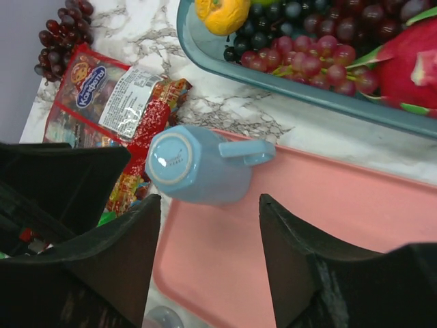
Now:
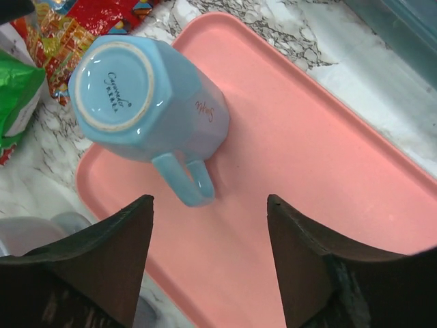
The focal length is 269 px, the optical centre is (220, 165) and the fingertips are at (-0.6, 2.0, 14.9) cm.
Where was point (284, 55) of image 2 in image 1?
[257, 137]
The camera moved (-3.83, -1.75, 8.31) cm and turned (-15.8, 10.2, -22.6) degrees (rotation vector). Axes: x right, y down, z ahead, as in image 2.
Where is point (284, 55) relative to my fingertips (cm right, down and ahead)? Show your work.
Same point in image 1: (257, 137)
Lens distortion: small
With the camera's turn undone = (257, 137) rotated by (15.8, -10.2, 22.6) degrees = (234, 69)
Parallax in x = 234 − 284 = -50 px
Pixels from centre = 234 − 220 = 14 px
Depth = (focal length × move right − pixels from centre × move ahead) ÷ parallax = (269 × (-3.83) − 14 × 8.31) ÷ (-50) = (-1030.27 − 116.34) ÷ (-50) = -1146.61 ÷ (-50) = 22.9 cm
Right of the camera = (x − centre x) × depth ÷ focal length = (284 − 220) × 22.9 ÷ 269 = 5.4 cm
Down from the camera = (y − centre y) × depth ÷ focal length = (55 − 165) × 22.9 ÷ 269 = -9.4 cm
From the fingertips = (right, down, depth) − fingertips = (5.4, -9.4, 22.9) − (-0.6, 2.0, 14.9) = (6.0, -11.4, 8.0) cm
Between the fingers? no
